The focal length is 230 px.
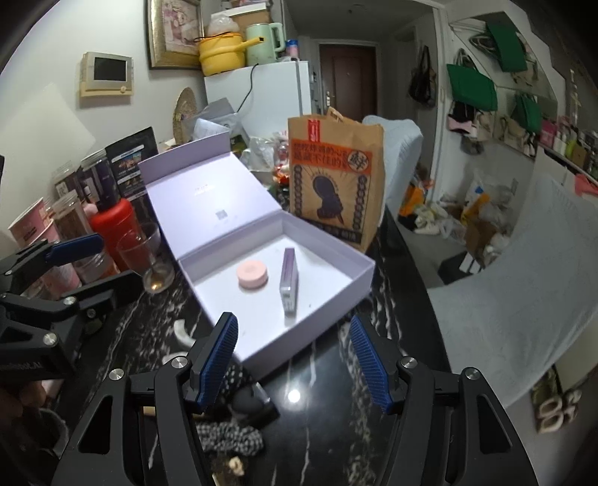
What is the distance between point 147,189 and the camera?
0.40 meters

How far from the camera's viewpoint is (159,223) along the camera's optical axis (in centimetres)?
37.0

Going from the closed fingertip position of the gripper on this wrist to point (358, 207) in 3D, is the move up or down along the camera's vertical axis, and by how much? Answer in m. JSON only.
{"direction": "up", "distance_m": 0.113}

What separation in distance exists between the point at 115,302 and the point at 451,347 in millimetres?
699

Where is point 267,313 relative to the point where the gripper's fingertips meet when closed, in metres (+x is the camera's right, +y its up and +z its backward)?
(-0.041, -0.048, -0.193)

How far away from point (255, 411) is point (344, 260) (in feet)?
0.83

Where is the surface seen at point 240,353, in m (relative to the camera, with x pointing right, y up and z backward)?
(-0.070, -0.128, -0.274)

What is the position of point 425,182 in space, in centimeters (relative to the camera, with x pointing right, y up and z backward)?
(115.3, 64.1, -172.6)

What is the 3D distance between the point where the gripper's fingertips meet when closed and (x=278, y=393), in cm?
16.3

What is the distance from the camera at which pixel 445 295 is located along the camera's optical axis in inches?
24.52

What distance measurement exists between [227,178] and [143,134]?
232 mm

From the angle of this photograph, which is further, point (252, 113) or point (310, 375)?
point (252, 113)

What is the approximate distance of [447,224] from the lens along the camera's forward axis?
5.308ft

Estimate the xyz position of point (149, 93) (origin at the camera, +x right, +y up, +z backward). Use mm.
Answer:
(-546, 608, -575)

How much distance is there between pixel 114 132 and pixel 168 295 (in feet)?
1.87

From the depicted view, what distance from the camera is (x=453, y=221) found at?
1618 millimetres

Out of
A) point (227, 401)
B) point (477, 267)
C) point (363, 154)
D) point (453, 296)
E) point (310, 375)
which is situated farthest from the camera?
point (477, 267)

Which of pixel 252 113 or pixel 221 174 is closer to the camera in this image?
pixel 221 174

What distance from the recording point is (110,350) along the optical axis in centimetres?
26.9

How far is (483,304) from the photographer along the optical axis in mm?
538

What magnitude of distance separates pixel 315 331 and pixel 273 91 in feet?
3.41

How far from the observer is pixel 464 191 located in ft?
5.31

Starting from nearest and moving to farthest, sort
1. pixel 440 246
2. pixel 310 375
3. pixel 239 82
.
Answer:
pixel 310 375, pixel 239 82, pixel 440 246

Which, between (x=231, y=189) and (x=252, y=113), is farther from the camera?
(x=252, y=113)

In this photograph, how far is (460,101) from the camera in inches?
42.82

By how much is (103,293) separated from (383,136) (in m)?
0.35

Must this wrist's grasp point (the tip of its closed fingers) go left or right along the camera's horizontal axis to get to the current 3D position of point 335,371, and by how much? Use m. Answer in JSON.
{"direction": "right", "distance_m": 0.049}
